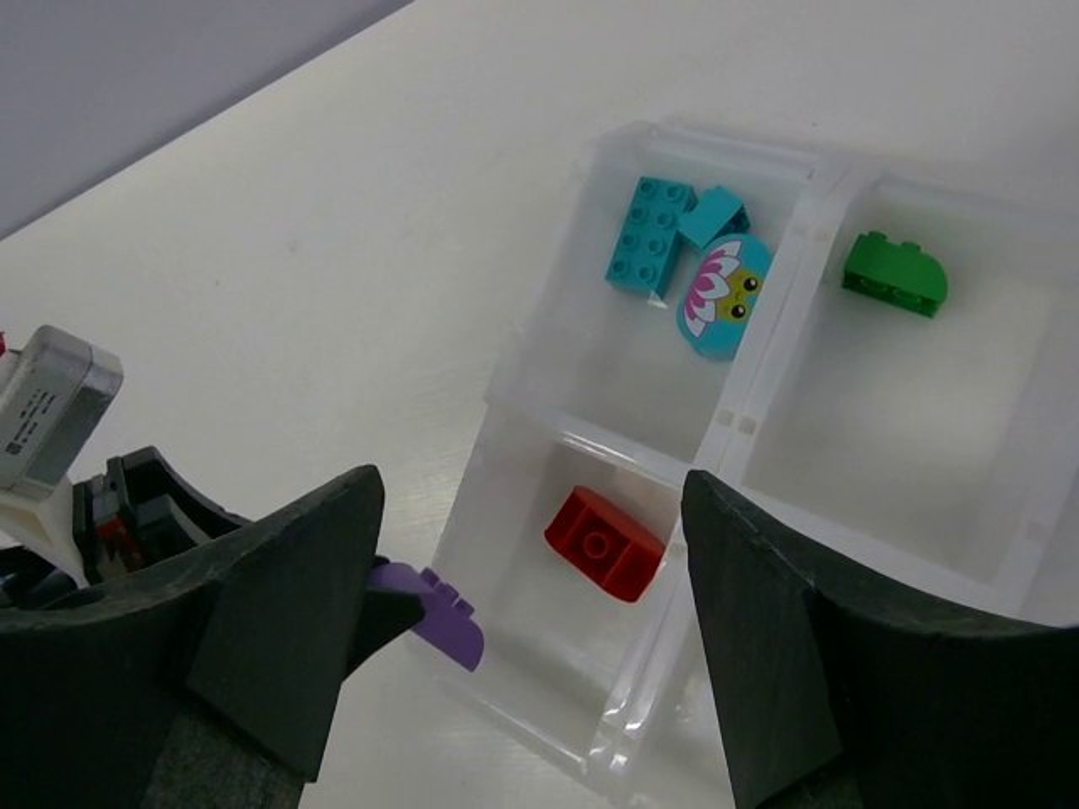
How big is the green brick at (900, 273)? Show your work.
Real size ~ 4.6 cm
Edges: (849, 256), (948, 289)
Size in pixels = sqrt((948 - 849)**2 + (289 - 256)**2) = 104 px
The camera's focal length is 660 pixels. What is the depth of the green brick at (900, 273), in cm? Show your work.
Depth = focal length * real size / size in pixels = 660 * 4.6 / 104 = 29.2 cm
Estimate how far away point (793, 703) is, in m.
0.08
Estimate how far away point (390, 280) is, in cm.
45.9
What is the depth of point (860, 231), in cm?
32.2
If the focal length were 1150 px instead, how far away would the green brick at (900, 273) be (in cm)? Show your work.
Depth = focal length * real size / size in pixels = 1150 * 4.6 / 104 = 50.9 cm
